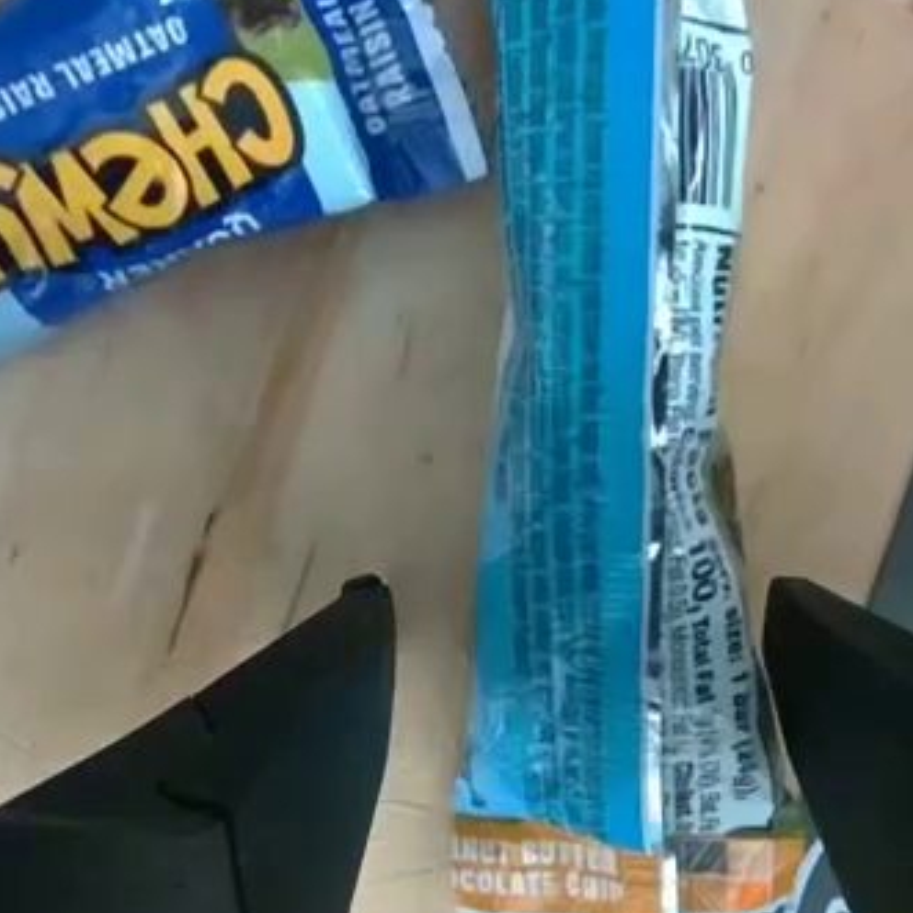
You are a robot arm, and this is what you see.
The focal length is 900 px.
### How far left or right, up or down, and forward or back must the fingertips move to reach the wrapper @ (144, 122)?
45mm to the left, 57mm up and 6mm back to get there.

